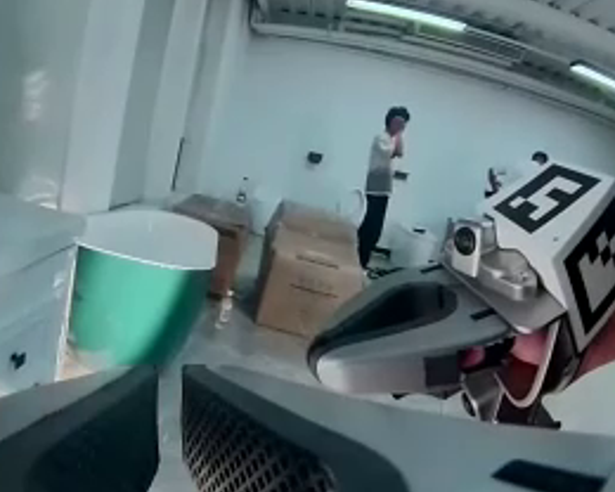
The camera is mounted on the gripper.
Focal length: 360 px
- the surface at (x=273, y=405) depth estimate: 3.2 in
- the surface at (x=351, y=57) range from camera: 172.2 in
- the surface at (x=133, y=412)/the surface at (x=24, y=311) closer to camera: The surface at (x=133, y=412)
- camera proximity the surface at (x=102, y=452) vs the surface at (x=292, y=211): The surface at (x=102, y=452)
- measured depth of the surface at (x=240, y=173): 181.3 in
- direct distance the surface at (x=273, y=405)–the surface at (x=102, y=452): 1.7 in
